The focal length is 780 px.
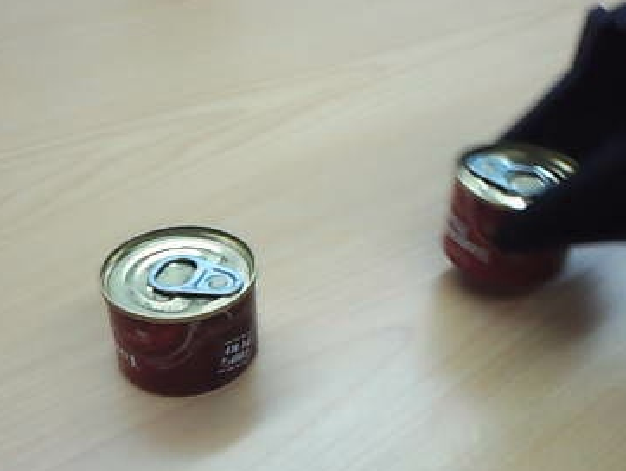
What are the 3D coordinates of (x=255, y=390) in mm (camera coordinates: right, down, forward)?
(-22, 58, 292)

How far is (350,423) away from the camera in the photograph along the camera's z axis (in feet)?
0.91

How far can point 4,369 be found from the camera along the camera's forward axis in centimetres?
30.1

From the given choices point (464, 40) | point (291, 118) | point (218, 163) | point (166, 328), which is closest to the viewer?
point (166, 328)

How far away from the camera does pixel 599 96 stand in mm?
329

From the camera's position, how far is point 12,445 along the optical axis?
0.27 metres

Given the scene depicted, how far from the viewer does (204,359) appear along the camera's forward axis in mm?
281

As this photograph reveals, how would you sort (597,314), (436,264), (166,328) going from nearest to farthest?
(166,328), (597,314), (436,264)

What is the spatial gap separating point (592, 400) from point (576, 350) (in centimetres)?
2.7

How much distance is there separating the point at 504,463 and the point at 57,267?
21.1cm

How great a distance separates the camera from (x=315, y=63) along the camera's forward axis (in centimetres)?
54.6

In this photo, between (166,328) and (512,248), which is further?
(512,248)

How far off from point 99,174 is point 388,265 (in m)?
0.17

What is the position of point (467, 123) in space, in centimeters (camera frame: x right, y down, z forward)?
(9.3, -6.6, 47.2)

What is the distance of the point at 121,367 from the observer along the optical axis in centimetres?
29.7

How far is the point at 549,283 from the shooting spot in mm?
344

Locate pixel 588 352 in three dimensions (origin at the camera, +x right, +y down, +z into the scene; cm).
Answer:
(11.0, 4.7, 30.8)

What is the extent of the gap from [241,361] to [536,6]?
1.522 feet

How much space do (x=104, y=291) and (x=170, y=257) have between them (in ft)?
0.09

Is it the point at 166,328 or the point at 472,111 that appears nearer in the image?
the point at 166,328

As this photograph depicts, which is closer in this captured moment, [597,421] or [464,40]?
[597,421]

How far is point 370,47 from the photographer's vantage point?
567 mm

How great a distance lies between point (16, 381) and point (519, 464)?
0.19 metres
